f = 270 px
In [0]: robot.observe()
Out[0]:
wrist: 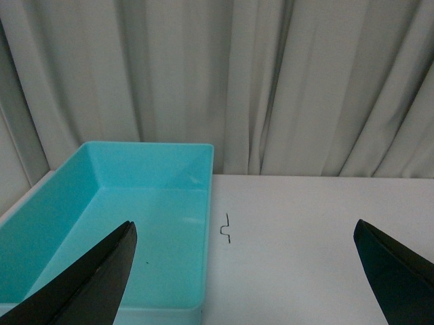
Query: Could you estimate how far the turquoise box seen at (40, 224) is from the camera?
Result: 37.9 cm
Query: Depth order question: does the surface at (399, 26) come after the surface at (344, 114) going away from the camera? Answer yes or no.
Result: no
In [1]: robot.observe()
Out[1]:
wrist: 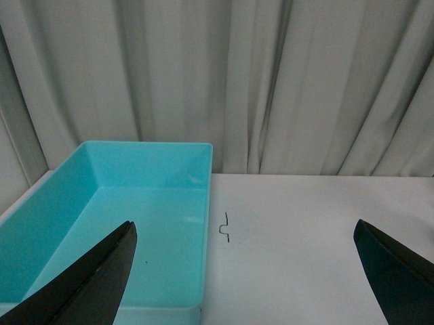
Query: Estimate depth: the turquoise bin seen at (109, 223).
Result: 46.3 cm
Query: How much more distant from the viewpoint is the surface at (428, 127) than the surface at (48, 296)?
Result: 46.9 cm
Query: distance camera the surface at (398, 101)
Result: 50.9 cm
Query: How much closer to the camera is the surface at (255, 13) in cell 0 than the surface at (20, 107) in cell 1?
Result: 9.8 cm
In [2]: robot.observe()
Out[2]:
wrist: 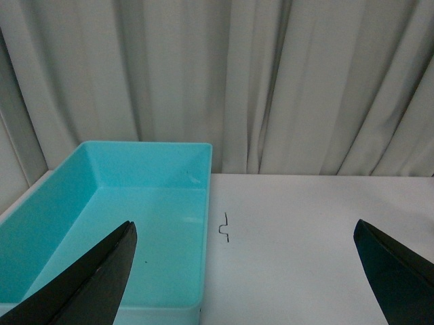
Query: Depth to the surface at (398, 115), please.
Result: 53.6 cm
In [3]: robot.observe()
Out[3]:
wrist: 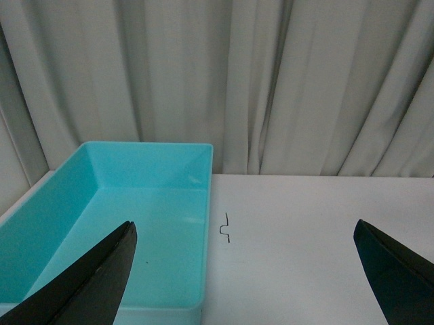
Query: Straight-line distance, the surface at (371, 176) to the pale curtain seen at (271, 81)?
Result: 32.9 cm
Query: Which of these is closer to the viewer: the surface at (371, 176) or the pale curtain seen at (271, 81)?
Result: the pale curtain seen at (271, 81)
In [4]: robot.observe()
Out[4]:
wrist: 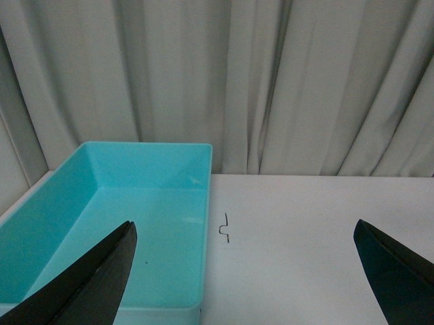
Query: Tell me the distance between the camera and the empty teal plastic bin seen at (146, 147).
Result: 50.7 cm
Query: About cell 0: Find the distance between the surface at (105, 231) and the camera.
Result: 44.8 cm
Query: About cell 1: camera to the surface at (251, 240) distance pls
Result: 44.1 cm
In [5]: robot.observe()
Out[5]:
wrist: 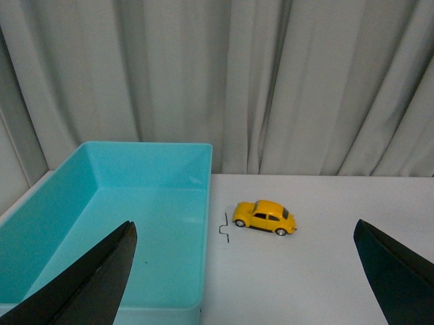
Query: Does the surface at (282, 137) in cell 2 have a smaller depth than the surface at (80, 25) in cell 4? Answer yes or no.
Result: no
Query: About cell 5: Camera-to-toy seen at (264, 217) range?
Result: 44.6 cm
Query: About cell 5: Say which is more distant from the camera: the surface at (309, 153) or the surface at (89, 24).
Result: the surface at (309, 153)
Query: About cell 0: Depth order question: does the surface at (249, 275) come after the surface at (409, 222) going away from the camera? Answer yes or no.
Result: no
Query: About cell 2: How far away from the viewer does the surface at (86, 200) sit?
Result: 50.6 cm
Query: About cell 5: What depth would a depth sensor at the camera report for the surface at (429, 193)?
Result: 56.6 cm
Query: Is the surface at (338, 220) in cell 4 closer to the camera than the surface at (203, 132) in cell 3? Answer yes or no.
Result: yes
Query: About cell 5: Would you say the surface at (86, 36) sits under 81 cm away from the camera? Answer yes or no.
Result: yes
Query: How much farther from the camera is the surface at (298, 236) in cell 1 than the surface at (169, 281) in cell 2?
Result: 8.2 cm
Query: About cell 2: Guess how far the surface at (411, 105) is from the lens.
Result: 51.2 cm
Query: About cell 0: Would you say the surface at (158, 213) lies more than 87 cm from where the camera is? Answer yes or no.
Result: no
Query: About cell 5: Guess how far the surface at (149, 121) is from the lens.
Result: 54.1 cm
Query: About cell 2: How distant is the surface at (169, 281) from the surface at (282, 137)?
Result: 34.7 cm
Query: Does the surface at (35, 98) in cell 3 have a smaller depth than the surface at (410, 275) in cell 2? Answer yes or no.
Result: no
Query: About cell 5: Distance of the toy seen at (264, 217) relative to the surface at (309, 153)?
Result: 20.5 cm
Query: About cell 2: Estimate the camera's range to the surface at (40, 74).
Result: 47.2 cm
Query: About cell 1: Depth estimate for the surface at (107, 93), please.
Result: 48.9 cm
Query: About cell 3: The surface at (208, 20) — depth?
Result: 44.5 cm
